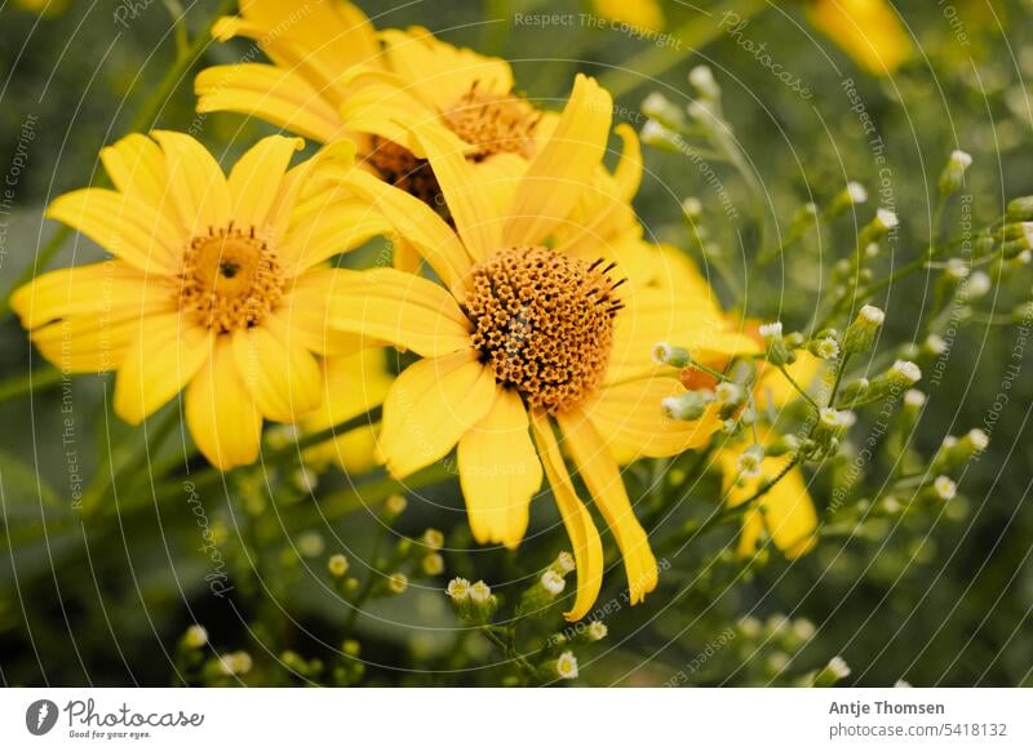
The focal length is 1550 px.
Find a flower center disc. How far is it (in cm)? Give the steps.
Location: (544, 323)
Edge pixels: (506, 248), (581, 400)
Size in pixels = sqrt((581 - 506)**2 + (400 - 248)**2) = 169 px
Real size ~ 2.1 cm
Distance = focal length * real size / size in pixels = 1550 * 2.1 / 169 = 19.3 cm
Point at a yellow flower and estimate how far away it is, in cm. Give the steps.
Location: (526, 347)
Edge pixels: (437, 130), (592, 603)
Size in pixels = sqrt((592 - 437)**2 + (603 - 130)**2) = 498 px
Real size ~ 6.0 cm
Distance = focal length * real size / size in pixels = 1550 * 6.0 / 498 = 18.7 cm
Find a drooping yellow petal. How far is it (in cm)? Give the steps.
Location: (572, 520)
Edge pixels: (541, 414), (590, 608)
Size in pixels = sqrt((590 - 541)**2 + (608 - 414)**2) = 200 px
Real size ~ 2.3 cm
Distance = focal length * real size / size in pixels = 1550 * 2.3 / 200 = 17.8 cm
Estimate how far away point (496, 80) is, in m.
0.212
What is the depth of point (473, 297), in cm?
18.5
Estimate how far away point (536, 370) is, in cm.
18.5
